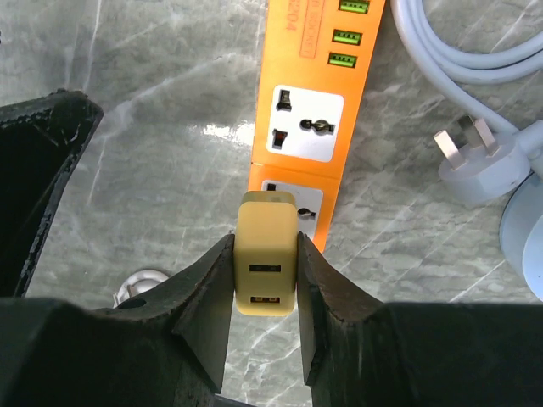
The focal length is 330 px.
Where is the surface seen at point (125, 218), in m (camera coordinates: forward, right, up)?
(0.246, -0.113, -0.012)

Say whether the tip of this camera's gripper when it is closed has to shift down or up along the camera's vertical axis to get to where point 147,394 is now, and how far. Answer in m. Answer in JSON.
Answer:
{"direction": "down", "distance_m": 0.019}

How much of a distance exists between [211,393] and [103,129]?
179 millimetres

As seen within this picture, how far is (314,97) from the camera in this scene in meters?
0.158

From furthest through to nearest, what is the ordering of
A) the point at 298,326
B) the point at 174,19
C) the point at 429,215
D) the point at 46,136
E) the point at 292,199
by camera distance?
1. the point at 298,326
2. the point at 429,215
3. the point at 174,19
4. the point at 292,199
5. the point at 46,136

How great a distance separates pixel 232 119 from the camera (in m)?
0.200

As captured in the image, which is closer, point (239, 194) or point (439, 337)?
point (439, 337)

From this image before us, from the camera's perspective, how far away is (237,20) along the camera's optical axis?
0.576 ft

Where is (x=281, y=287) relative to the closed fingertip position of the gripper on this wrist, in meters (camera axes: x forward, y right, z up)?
(-0.011, 0.007, -0.017)

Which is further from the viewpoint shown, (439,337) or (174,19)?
(174,19)

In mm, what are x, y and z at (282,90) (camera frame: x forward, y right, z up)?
(159, 2, 53)

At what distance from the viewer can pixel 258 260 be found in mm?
134

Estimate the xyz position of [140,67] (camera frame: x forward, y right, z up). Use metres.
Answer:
(0.194, -0.081, 0.079)

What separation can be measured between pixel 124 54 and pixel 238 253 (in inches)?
5.60

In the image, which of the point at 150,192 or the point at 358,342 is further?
the point at 150,192

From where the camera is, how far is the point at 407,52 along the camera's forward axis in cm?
17.0

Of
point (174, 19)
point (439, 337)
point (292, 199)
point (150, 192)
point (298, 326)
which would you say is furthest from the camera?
point (298, 326)

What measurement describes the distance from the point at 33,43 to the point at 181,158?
109 millimetres

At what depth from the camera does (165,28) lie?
183 mm

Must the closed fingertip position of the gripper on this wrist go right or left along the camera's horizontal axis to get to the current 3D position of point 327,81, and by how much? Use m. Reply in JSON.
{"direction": "right", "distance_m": 0.028}

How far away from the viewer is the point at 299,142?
169 millimetres

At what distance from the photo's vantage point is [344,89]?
154 millimetres

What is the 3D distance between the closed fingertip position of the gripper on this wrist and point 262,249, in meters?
0.016

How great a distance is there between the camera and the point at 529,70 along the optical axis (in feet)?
0.523

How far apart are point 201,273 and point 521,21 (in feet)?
0.606

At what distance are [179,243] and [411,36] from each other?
0.197 meters

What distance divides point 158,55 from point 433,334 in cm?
20.3
